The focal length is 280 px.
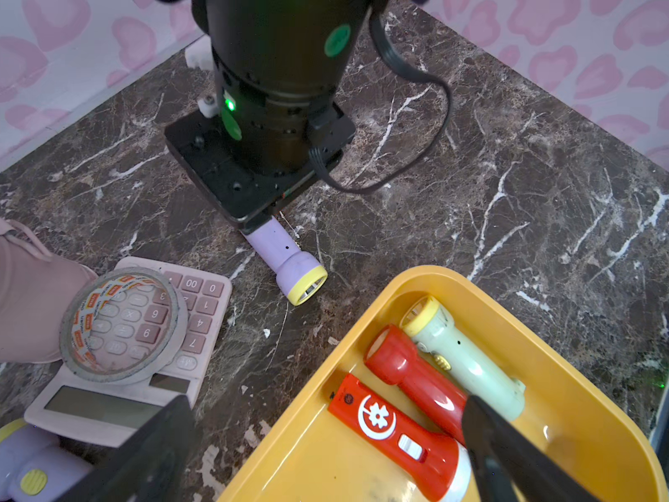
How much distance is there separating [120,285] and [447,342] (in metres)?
0.30

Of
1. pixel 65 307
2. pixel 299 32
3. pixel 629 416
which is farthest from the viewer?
pixel 629 416

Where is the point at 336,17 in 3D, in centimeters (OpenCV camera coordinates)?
(0.1, -6.8, 8.7)

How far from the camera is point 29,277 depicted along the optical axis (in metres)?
0.20

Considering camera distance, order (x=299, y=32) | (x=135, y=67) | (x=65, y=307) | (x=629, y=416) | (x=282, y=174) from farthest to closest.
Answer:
(x=135, y=67) → (x=629, y=416) → (x=65, y=307) → (x=282, y=174) → (x=299, y=32)

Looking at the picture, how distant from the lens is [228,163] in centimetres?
15.8

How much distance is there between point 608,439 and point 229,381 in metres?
0.33

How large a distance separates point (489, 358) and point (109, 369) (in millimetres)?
346

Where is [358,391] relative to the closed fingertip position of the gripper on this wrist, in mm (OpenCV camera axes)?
(23, 65, 150)

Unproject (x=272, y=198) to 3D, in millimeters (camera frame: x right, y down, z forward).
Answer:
(-36, -28, 160)

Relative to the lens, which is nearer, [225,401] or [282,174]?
[282,174]

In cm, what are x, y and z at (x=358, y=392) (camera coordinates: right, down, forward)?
(2.0, 11.5, 24.5)

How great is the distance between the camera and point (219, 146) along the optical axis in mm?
158

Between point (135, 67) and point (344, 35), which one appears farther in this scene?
point (135, 67)

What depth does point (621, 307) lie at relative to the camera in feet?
1.09

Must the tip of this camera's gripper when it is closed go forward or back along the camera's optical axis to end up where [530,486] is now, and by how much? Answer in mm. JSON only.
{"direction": "back", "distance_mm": 30}

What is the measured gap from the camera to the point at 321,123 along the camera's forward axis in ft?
0.42

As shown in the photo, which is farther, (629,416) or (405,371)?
(629,416)

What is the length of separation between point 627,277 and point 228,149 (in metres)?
0.46

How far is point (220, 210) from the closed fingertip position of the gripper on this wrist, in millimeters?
111

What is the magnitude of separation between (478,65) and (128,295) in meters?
0.54

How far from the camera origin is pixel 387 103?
0.39m

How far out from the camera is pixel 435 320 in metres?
0.26

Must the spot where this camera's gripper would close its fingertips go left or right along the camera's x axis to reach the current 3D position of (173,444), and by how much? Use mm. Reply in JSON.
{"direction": "left", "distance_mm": 45}

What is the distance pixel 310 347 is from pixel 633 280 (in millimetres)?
390

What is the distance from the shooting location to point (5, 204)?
0.979 ft

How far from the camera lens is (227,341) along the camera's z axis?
0.28m
